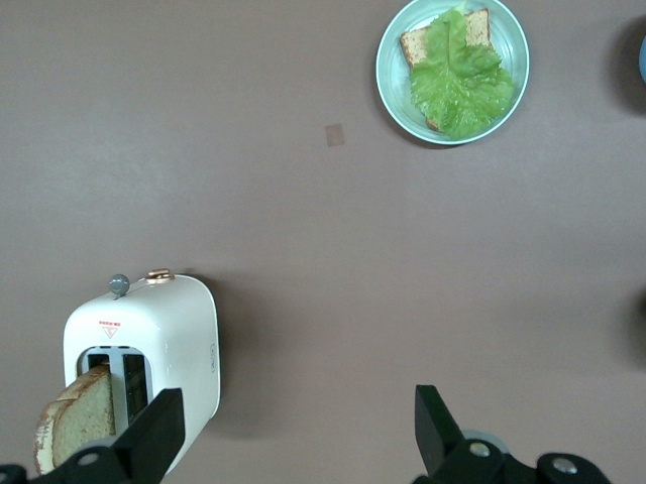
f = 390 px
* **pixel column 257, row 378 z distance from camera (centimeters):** 60
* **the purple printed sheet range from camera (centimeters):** not in this picture
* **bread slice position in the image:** column 76, row 419
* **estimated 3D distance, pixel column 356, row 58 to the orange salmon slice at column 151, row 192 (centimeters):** not in view
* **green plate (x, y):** column 389, row 75
